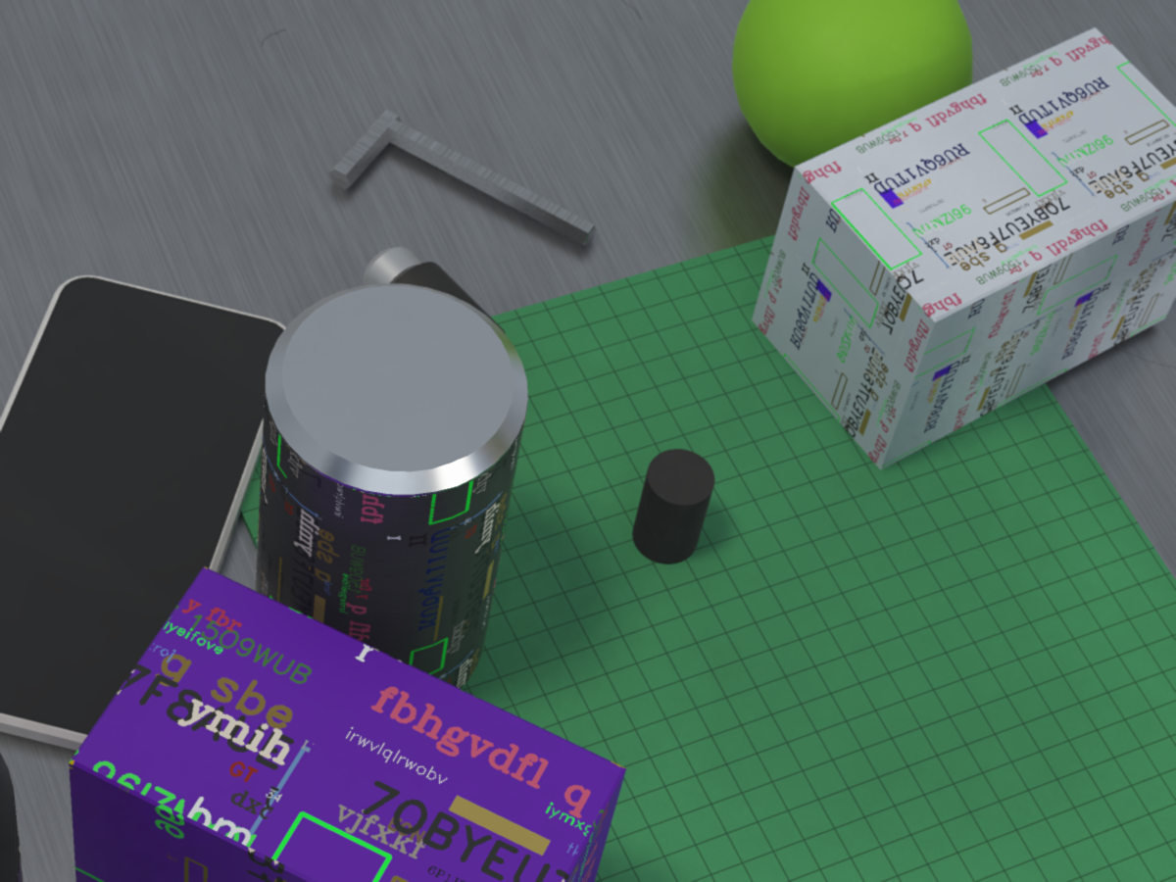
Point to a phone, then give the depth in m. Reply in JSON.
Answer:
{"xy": [117, 487], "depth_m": 0.788}

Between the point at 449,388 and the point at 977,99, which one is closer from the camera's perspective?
the point at 449,388

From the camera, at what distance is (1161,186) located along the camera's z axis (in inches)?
32.02

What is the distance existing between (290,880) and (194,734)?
0.044 meters

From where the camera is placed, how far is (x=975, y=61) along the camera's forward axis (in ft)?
3.099

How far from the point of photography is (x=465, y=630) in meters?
0.735

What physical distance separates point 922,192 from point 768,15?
97 mm

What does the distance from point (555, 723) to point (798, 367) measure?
15.1cm

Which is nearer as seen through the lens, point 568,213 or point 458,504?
point 458,504

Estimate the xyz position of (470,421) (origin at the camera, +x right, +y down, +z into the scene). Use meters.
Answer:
(-0.029, -0.005, 0.673)

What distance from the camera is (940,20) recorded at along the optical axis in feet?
2.819

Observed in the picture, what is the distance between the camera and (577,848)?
2.162 feet

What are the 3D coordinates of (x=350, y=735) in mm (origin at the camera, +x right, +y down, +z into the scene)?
(-59, 73, 669)

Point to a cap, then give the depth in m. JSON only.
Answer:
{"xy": [672, 506], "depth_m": 0.778}

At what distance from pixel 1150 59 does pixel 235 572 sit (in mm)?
385

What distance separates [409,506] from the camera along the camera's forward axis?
2.189ft

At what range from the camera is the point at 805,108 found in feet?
2.810

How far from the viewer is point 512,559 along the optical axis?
79.8 cm

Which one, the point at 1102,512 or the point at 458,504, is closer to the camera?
the point at 458,504
